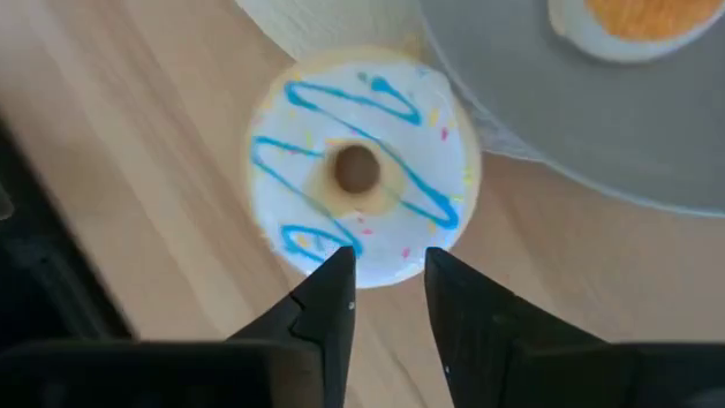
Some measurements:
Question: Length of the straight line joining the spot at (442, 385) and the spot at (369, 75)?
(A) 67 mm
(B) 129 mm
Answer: B

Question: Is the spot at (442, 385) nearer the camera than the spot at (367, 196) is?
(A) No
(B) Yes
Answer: A

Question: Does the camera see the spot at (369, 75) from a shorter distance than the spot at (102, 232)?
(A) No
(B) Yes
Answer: B

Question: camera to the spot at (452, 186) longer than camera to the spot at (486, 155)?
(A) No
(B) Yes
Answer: A

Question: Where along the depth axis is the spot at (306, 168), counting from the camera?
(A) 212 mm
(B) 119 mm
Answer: B

